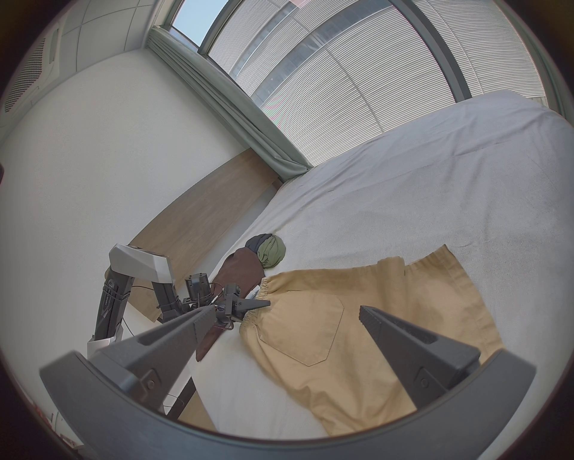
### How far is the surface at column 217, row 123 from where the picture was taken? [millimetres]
1195 mm

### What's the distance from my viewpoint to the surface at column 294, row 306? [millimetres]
276 mm

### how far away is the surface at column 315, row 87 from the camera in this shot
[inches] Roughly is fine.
35 in

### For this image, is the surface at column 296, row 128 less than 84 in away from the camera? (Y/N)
Y

